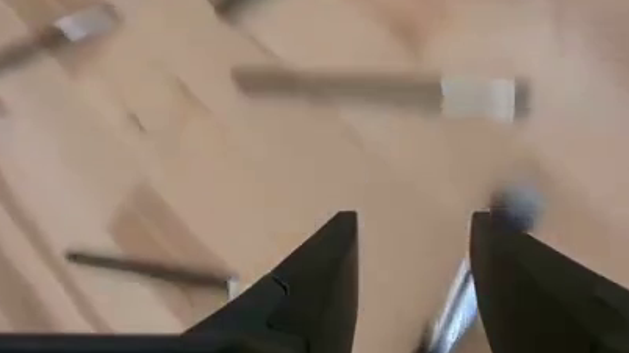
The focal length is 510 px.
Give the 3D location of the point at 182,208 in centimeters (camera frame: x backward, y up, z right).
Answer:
(-25.9, -1.5, -6.4)

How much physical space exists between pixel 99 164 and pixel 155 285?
0.233 feet

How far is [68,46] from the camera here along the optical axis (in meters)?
0.290

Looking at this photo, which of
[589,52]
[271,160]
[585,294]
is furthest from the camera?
[271,160]

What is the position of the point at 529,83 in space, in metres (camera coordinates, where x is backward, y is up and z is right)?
(-0.192, 0.037, 0.085)

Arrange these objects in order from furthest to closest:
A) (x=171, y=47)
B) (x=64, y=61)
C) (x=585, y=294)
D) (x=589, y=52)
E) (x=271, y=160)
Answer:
(x=64, y=61)
(x=171, y=47)
(x=271, y=160)
(x=589, y=52)
(x=585, y=294)

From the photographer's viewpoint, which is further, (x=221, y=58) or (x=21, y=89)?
(x=21, y=89)

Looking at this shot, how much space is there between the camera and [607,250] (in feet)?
0.599

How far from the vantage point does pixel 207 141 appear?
25.3cm

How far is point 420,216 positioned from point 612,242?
0.243 feet

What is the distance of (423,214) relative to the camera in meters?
0.211

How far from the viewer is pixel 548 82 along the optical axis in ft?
0.621

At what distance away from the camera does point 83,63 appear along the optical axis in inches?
11.23

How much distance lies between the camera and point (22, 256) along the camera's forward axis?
0.996ft

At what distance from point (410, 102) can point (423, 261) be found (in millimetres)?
67

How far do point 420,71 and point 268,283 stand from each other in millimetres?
157

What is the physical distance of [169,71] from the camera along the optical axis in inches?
10.30

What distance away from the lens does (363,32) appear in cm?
22.0

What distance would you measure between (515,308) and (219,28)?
20.9 cm

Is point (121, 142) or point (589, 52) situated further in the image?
point (121, 142)

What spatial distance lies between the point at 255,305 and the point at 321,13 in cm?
18.4

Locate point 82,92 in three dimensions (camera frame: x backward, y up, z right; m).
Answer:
(-0.286, 0.046, -0.125)

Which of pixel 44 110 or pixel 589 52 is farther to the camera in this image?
pixel 44 110
